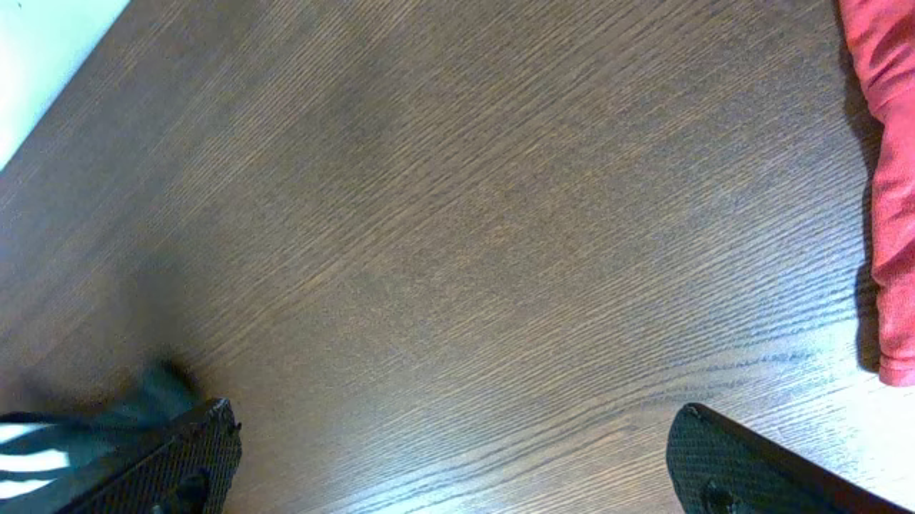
Q: Left or right of the claw is the cloth located at (875, 40)?
A: right
Q: In the gripper's camera frame: up or down to point at the cloth located at (875, 40)?
A: up
Q: How far forward until the jaws are level with the cloth located at (875, 40)?
A: roughly 14.9 cm
